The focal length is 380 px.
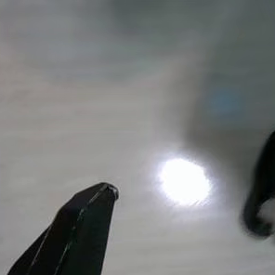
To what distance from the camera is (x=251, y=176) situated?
553mm

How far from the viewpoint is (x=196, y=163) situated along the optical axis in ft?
1.81

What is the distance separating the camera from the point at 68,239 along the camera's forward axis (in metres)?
0.08

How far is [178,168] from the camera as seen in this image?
21.86 inches

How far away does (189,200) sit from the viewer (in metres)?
0.56

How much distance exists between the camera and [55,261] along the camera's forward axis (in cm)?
7.8

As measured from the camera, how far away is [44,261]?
0.258 ft

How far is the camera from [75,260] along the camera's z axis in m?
0.08
